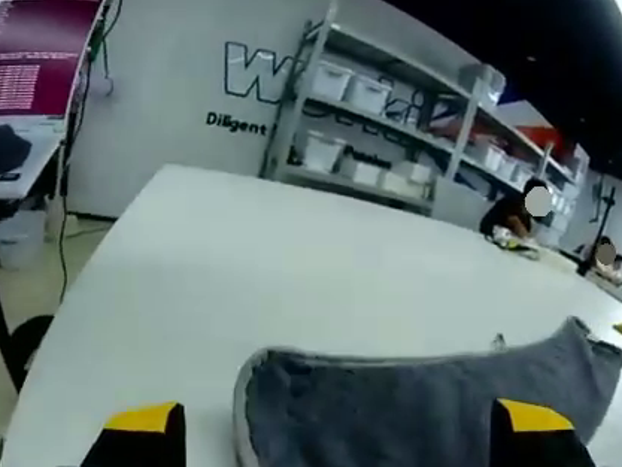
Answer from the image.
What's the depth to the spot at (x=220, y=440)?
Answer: roughly 0.155 meters
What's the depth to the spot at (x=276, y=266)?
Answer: roughly 0.426 meters
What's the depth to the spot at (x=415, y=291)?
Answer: roughly 0.473 meters
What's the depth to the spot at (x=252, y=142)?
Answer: roughly 2.632 meters
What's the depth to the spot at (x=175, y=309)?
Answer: roughly 0.270 meters
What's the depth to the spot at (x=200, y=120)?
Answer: roughly 2.407 meters
